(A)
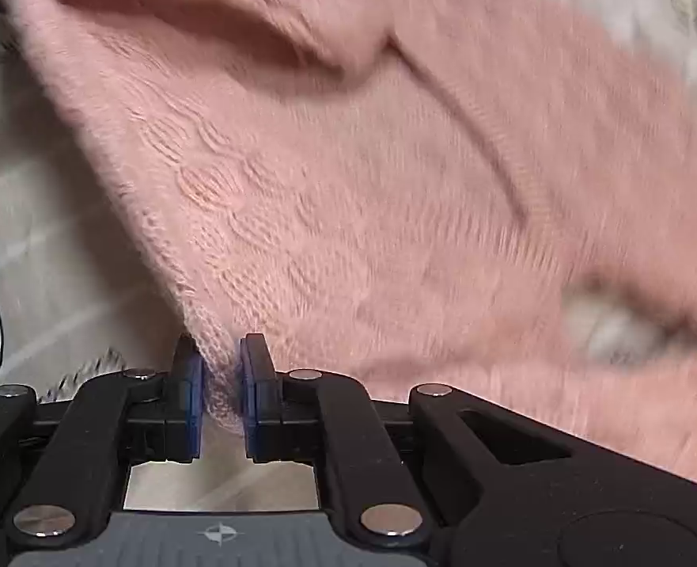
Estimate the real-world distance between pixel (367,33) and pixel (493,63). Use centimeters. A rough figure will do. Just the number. 6
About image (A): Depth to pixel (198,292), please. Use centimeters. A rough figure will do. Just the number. 14
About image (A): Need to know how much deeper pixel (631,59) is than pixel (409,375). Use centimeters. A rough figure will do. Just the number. 7
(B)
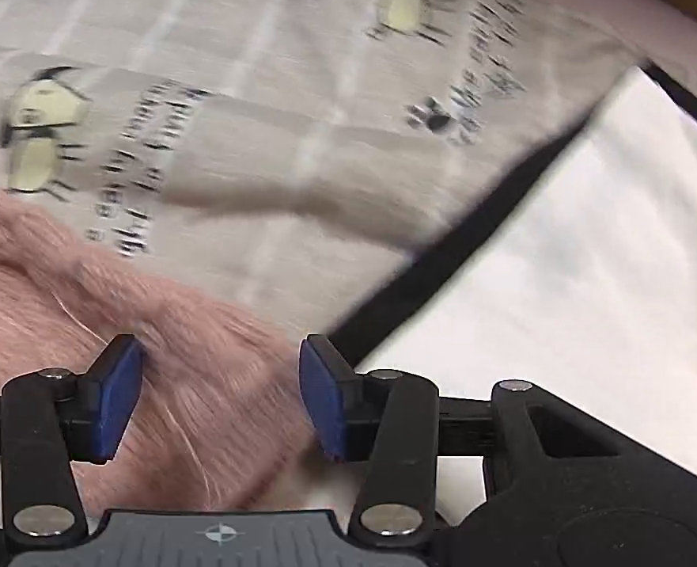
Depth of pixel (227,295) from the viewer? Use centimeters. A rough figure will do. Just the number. 19
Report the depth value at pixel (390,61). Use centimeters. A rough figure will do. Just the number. 24
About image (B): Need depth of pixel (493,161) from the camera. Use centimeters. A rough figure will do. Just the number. 21
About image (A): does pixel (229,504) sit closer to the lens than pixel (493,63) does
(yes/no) yes
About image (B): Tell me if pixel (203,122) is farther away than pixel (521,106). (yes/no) no
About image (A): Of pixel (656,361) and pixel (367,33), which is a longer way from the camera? pixel (367,33)
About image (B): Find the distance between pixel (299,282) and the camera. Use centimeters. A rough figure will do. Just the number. 19
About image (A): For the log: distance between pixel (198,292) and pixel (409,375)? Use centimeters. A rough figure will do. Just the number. 9
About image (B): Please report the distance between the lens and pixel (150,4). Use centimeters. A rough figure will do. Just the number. 25
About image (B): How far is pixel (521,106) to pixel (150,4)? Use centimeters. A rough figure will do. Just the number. 18
